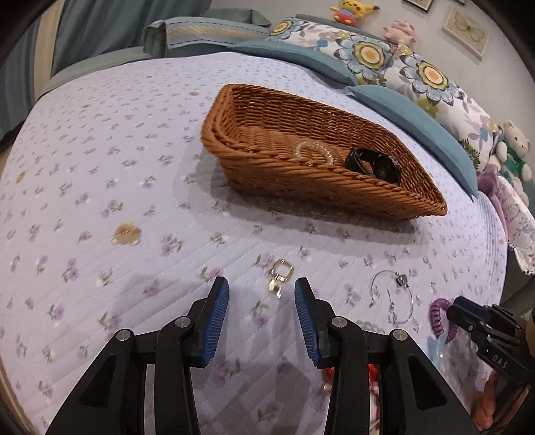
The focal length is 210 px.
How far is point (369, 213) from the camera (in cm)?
21.4
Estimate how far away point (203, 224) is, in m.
0.152
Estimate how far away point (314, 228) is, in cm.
18.4
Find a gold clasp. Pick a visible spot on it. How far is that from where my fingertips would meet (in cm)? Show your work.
Where the fingertips would meet: pixel (262, 283), depth ≈ 13.1 cm
Gold clasp: pixel (280, 274), depth ≈ 14.4 cm
Ahead = object depth − fingertip depth = 14.4 − 13.1 = 1.3 cm
Right of the fingertips ≈ 1.2 cm
Down from the fingertips ≈ -0.3 cm
Straight-line distance = √(ahead² + right² + down²) = √(1.3² + 1.2² + (-0.3)²) = 1.8 cm
